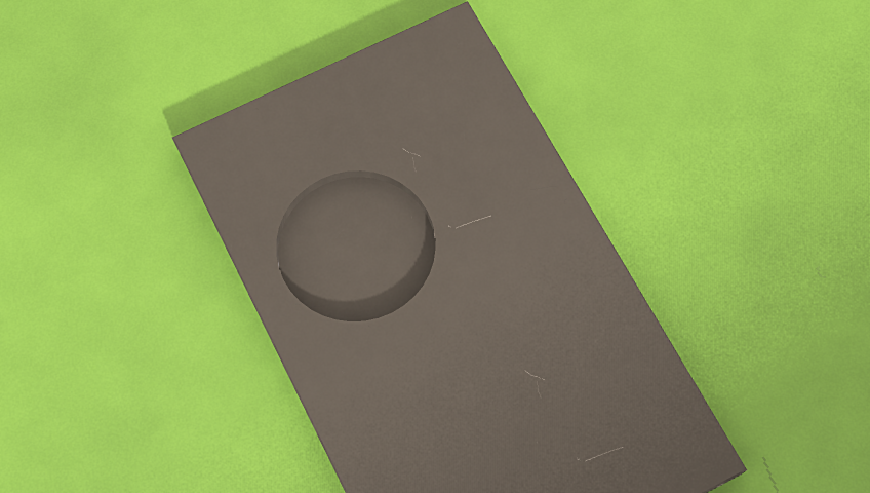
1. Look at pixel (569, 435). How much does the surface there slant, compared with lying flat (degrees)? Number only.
0
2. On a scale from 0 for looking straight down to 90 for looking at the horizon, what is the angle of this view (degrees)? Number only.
19
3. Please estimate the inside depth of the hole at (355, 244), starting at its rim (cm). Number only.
0.5
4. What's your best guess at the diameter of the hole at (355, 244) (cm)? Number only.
4.9
